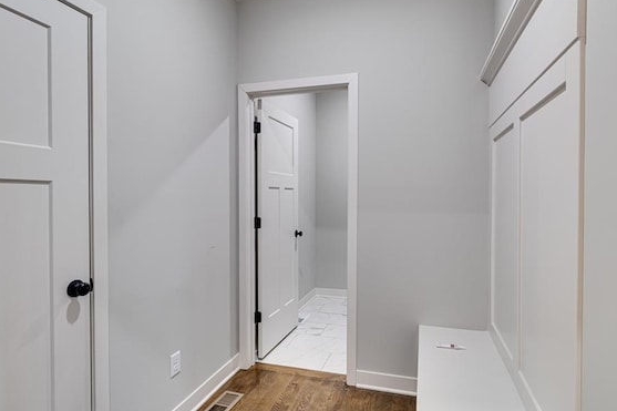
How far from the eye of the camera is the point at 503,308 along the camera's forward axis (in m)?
1.77

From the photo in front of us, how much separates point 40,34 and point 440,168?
2062 mm

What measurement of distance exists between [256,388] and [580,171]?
2.23 m

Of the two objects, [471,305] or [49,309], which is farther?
[471,305]

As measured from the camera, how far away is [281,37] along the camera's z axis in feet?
8.26

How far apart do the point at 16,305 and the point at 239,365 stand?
1706 millimetres

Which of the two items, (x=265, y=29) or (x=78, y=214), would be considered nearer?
(x=78, y=214)

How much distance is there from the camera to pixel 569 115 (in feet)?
3.06

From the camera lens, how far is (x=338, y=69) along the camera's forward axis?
7.86 feet

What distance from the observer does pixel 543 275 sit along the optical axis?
3.80ft

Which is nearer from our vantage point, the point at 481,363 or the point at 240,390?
the point at 481,363

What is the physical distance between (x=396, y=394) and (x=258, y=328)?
1.10 meters

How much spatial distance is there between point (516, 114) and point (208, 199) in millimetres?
1755

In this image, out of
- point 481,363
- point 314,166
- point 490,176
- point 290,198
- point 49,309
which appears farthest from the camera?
point 314,166

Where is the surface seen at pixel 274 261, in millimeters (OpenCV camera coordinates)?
(-287, 475, 2972)

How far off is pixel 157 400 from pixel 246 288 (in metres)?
0.92

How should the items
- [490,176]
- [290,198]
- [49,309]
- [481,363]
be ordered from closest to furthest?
1. [49,309]
2. [481,363]
3. [490,176]
4. [290,198]

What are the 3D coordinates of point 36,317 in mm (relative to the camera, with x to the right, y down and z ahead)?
(-979, 402, 1290)

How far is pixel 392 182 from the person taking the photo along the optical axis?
2.30 metres

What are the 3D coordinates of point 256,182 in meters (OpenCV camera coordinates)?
(-0.40, -0.18, 2.72)

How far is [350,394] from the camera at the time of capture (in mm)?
2278

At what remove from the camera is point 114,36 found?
1.59 meters

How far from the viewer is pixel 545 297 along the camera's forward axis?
1.13 meters
